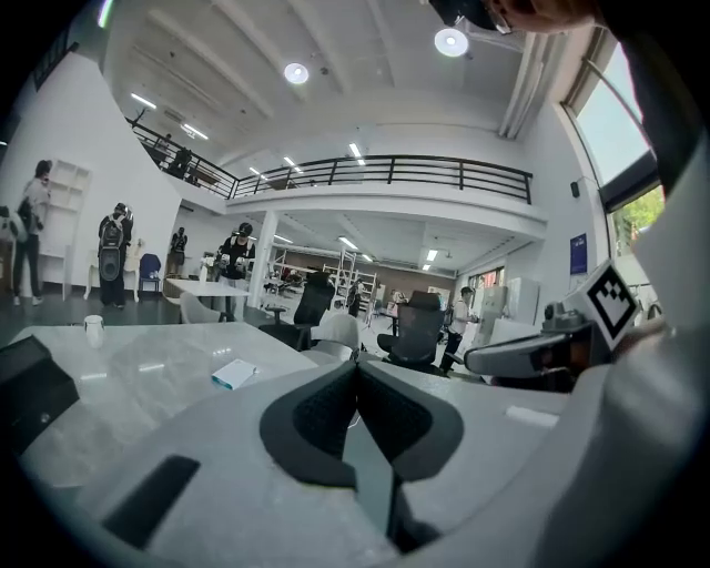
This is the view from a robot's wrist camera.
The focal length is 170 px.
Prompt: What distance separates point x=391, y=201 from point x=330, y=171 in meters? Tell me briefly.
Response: 2.05 m or so.

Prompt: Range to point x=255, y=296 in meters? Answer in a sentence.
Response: The depth is 3.63 m.

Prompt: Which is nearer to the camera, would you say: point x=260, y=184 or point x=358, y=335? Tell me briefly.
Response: Going with point x=358, y=335.

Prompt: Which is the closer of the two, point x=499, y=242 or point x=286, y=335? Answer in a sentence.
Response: The closer one is point x=286, y=335.

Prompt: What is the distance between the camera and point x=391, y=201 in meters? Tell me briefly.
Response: Close to 2.74 m.

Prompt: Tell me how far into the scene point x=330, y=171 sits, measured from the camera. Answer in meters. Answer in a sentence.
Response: I'd say 3.69 m.

